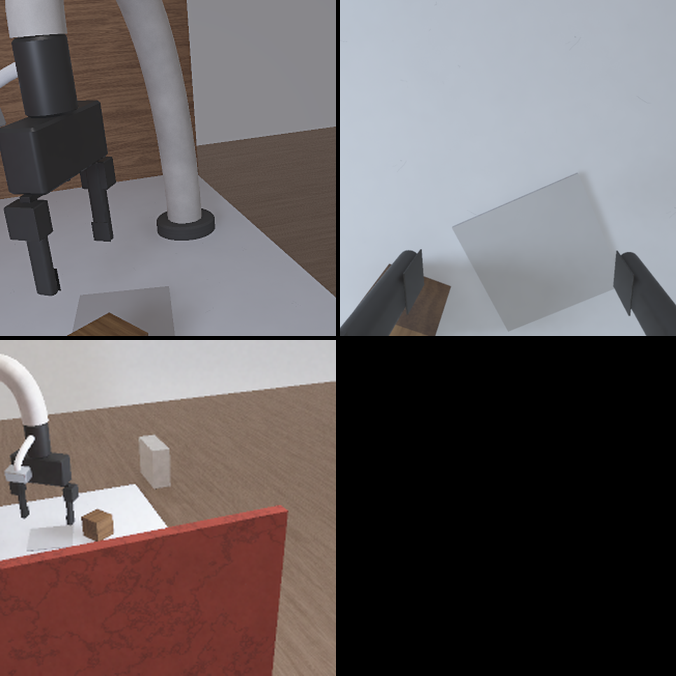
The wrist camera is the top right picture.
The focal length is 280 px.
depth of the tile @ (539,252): 232 mm
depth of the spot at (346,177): 221 mm
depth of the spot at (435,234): 231 mm
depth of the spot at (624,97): 206 mm
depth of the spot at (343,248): 234 mm
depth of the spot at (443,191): 223 mm
